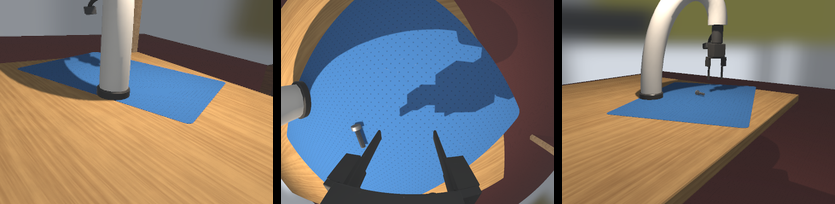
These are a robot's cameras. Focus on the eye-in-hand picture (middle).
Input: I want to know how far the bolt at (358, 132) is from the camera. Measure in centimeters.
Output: 17.7
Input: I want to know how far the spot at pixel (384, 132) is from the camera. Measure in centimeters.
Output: 19.0
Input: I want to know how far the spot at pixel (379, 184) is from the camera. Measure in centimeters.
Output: 22.0
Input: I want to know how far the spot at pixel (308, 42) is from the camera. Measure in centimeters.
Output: 15.3
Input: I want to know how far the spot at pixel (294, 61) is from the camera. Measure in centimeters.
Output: 15.9
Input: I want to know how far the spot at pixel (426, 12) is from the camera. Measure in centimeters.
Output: 15.0
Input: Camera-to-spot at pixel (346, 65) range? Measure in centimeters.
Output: 16.7
